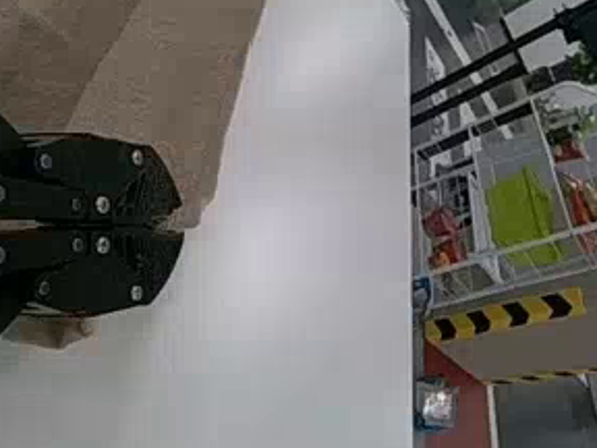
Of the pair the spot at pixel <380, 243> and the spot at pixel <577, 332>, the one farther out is the spot at pixel <577, 332>.
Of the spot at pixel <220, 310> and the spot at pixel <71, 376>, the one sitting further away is the spot at pixel <220, 310>.
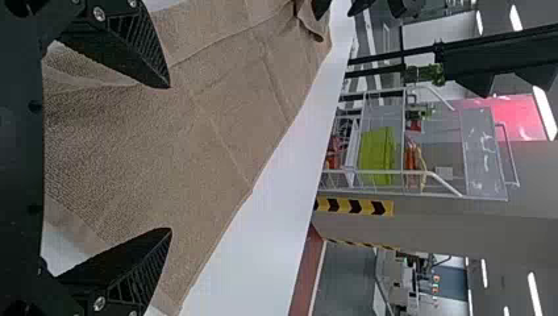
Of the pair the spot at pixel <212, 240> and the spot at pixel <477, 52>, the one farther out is the spot at pixel <477, 52>.
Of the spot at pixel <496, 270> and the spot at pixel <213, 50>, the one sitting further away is the spot at pixel <496, 270>.
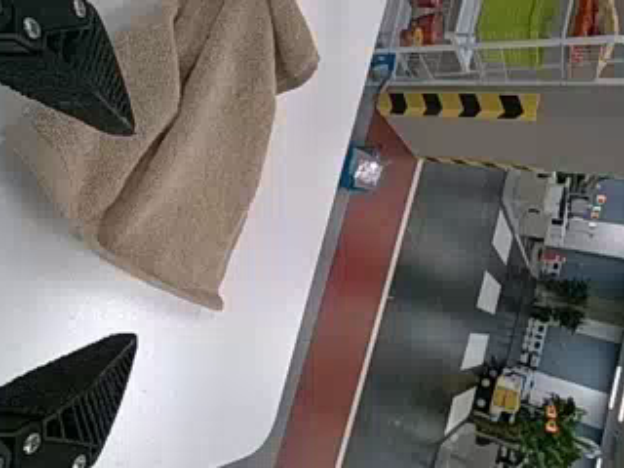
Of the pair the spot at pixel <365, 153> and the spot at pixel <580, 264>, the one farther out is the spot at pixel <580, 264>.
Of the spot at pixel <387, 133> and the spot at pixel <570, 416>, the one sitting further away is the spot at pixel <570, 416>.
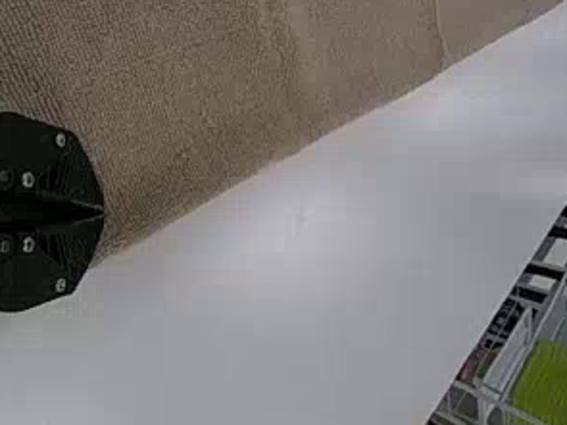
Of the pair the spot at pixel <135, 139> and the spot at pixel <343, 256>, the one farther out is the spot at pixel <343, 256>.
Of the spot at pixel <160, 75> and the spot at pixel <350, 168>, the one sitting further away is the spot at pixel <350, 168>.
